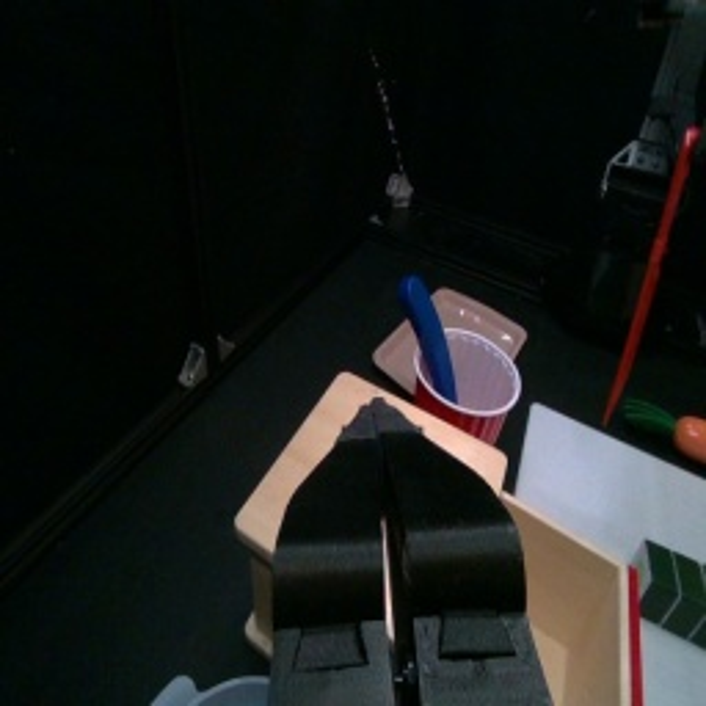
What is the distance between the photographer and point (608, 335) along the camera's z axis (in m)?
0.616
